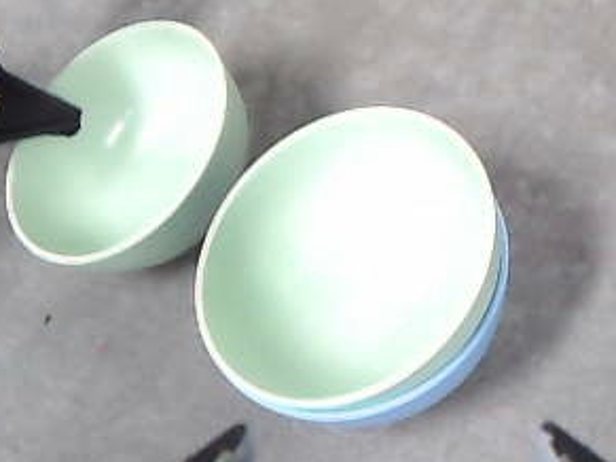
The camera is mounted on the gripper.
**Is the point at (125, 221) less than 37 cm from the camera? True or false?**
false

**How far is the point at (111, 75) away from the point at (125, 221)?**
roughly 8.1 cm

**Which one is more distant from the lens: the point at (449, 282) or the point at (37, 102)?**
the point at (37, 102)

